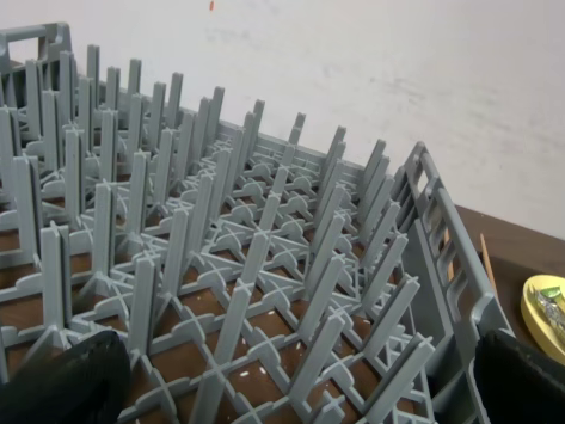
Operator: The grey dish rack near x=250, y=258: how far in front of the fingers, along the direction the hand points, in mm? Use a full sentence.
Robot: Measured along the approach axis, the fingertips are short of the grey dish rack by 150mm.
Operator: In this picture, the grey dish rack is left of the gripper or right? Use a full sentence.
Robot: Relative to my fingers, the grey dish rack is on my left.
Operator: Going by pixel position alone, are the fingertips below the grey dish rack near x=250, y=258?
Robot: Yes.
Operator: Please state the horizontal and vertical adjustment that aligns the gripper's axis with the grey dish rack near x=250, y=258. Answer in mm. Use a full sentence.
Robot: To center the grey dish rack near x=250, y=258 on the tool axis, the gripper moves 31mm to the left and 68mm down.
